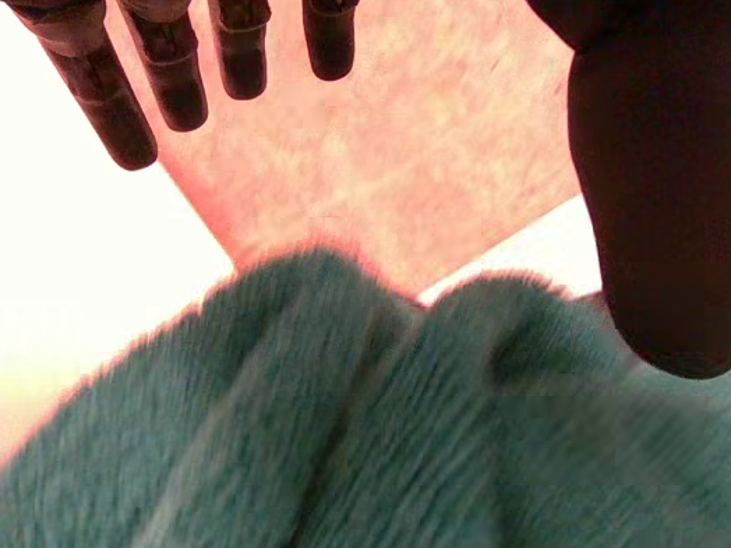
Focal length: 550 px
1. From where this photo was taken, how far away is the point at 528,75? No need to be exact. Tell me briefly.
About 52 cm.
2. how far away is the point at 289,207 from the camera in this shot
No need to be exact. Tell me briefly.
Approximately 54 cm.
3. camera to the point at 362,32 distance pls
No need to be exact. Tell me briefly.
Depth: 50 cm.
4. I need the actual distance from the point at 289,207 to the point at 271,74, not the on-screen one. No need to be exact. Tell me briefly.
About 12 cm, straight-line.
5. The point at 394,116 — depth? No need to be exact. Tell me briefly.
Somewhere near 52 cm.
6. How far is the point at 321,187 from where the picture was taken? No need to be exact. Tell me briefly.
Roughly 54 cm from the viewpoint.
7. What distance separates the point at 304,200 from the point at 528,75? No need to be exact. Tell me briefly.
They're about 24 cm apart.
